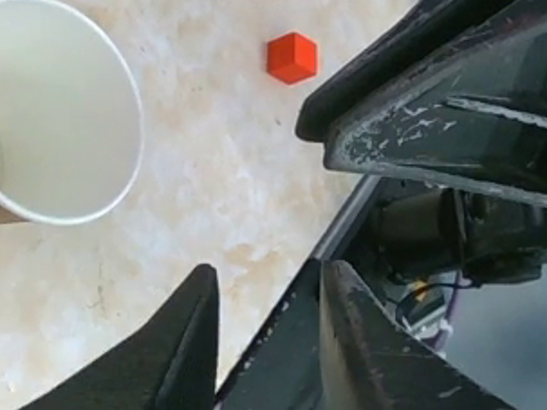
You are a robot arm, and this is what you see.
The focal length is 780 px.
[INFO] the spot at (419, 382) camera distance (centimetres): 8.9
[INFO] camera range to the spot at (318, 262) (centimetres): 54.8
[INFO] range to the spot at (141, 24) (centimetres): 46.0
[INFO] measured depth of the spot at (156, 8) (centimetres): 47.1
